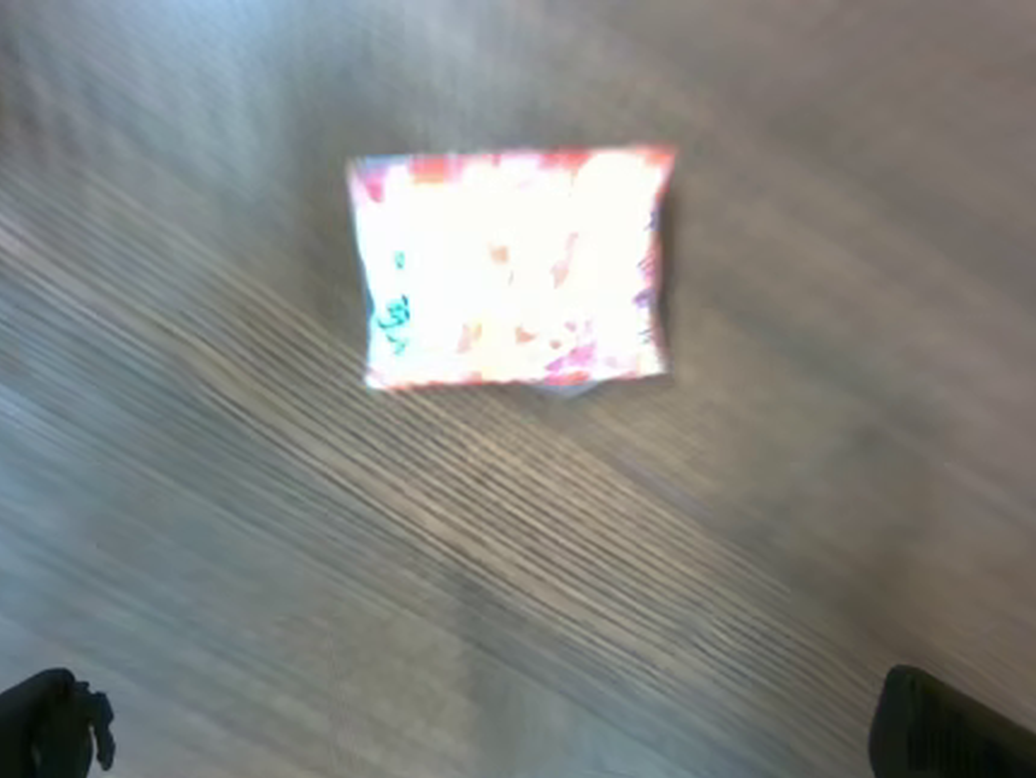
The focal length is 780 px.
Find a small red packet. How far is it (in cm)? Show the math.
Position in the image: (507, 237)
Opposite edges: (368, 275), (659, 264)
Size in pixels = √((659 − 368)² + (275 − 264)²) = 291 px
Real size ≈ 7.8 cm
Distance from the camera = focal length × real size ÷ size in pixels = 780 × 7.8 ÷ 291 = 20.9 cm
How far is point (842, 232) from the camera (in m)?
0.207
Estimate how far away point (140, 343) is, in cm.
21.8
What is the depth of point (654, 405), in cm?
21.9
